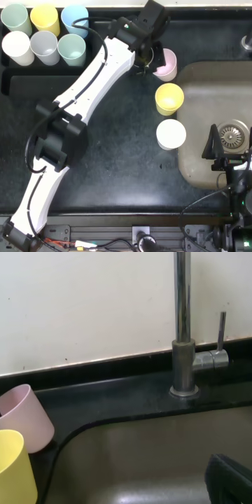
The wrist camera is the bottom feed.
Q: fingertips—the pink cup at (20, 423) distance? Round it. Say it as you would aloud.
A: Twenty-four centimetres.
